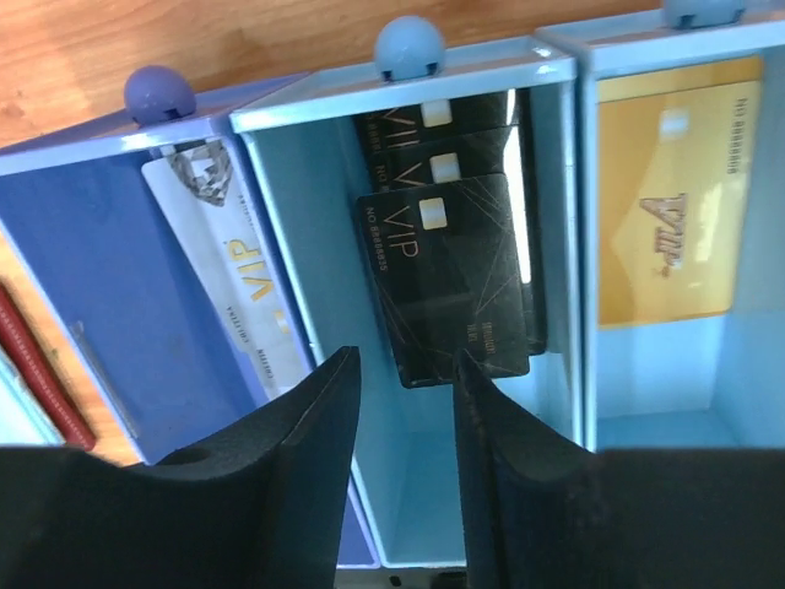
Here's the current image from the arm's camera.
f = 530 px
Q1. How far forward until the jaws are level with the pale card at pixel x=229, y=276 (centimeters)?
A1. 5.9

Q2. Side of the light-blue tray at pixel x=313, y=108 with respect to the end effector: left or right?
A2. left

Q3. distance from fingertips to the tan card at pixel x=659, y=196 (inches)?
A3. 4.4

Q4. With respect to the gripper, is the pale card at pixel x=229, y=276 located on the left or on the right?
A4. left

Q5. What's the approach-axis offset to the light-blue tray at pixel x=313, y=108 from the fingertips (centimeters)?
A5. 2.0

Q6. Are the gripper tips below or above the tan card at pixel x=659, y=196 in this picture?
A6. below

